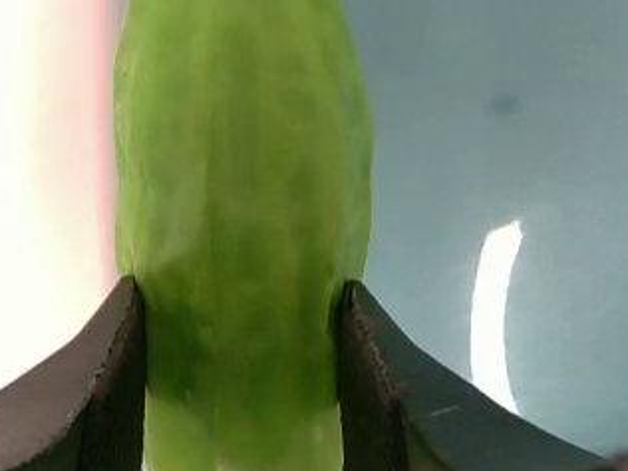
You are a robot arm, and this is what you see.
Depth of the spot at pixel [593, 255] from the viewer in metres? No need to be exact. Leave out the unit. Answer: 0.31
Tell me how far into the scene the spot at pixel [68, 30] sits, measured from the camera. I need it in metres. No need to be exact. Leave out the unit. Answer: 0.32
Quick one: depth of the spot at pixel [287, 444] in metres? No need to be exact. Leave out the unit. Answer: 0.13
Can you tell how far the spot at pixel [285, 120] is from the camera in metres? No need to be exact. Leave out the unit. Answer: 0.12
